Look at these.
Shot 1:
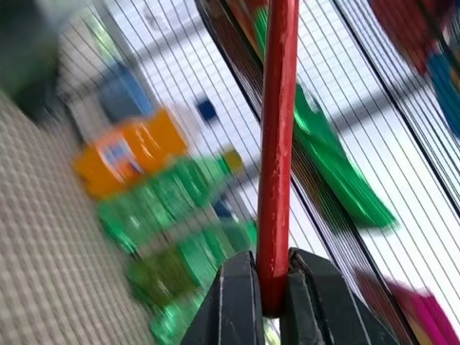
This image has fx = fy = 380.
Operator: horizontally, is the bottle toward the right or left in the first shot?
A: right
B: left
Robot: B
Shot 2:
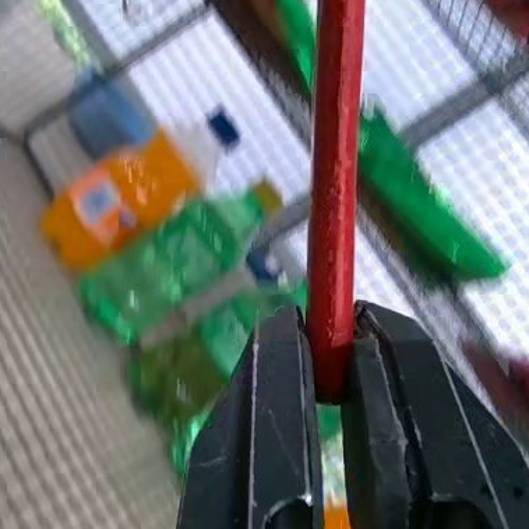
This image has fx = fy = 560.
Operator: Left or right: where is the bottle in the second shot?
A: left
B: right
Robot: A
